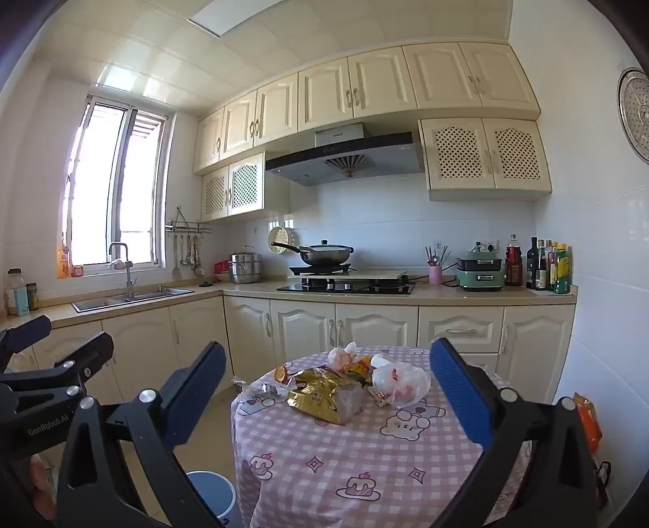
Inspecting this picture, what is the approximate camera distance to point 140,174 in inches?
60.61

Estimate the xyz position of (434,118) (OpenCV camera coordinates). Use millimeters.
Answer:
(624, -888, 1157)

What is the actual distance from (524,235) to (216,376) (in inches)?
70.57

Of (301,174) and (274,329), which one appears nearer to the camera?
(274,329)

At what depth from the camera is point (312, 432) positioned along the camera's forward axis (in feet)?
1.171

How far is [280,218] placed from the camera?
6.655 feet

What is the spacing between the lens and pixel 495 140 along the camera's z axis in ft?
3.364

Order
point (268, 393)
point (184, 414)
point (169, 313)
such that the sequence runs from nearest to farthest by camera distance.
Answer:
point (184, 414)
point (268, 393)
point (169, 313)

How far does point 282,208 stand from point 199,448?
5.745ft

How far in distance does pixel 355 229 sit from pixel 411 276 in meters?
0.510

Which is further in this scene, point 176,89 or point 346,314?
point 176,89

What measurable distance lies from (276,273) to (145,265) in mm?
1120

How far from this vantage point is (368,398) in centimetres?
46.2

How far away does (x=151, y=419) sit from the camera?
5.4cm

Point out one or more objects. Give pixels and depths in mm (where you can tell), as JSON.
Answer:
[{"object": "wok", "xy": [327, 254], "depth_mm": 1492}, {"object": "green cooker", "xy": [481, 273], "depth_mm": 1028}, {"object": "window", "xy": [116, 191]}, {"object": "sink", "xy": [125, 299]}, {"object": "back worktop", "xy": [446, 295], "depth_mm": 1060}, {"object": "steel steamer", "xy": [246, 268], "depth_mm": 1884}]

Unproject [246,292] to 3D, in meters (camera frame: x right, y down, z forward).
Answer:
(-0.491, 0.125, 1.476)

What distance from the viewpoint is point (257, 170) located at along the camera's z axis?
67.23 inches

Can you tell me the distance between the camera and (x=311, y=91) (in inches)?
52.94
